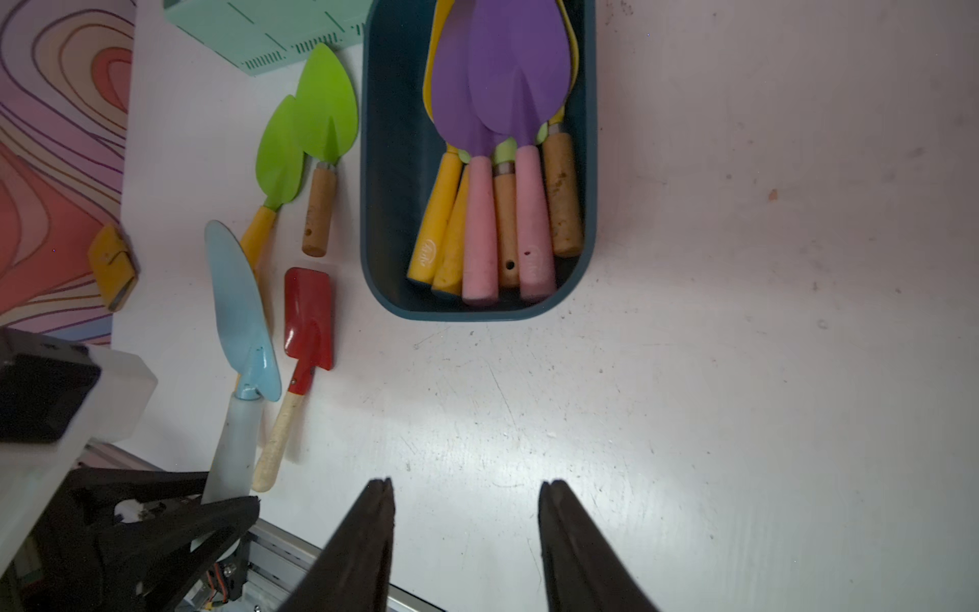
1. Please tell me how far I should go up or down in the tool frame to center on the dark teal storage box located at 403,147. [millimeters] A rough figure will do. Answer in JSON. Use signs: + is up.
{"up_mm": 70}
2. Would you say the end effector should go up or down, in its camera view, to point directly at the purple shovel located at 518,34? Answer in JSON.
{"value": "up"}
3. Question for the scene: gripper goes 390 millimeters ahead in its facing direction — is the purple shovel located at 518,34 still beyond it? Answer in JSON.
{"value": false}
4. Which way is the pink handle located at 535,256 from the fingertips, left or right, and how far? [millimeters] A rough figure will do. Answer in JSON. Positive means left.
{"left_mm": -40}
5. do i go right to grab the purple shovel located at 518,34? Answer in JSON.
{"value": true}
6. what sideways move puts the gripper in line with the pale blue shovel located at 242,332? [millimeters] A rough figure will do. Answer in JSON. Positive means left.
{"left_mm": 138}
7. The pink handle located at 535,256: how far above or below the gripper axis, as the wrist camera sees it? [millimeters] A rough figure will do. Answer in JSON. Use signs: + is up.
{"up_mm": 12}
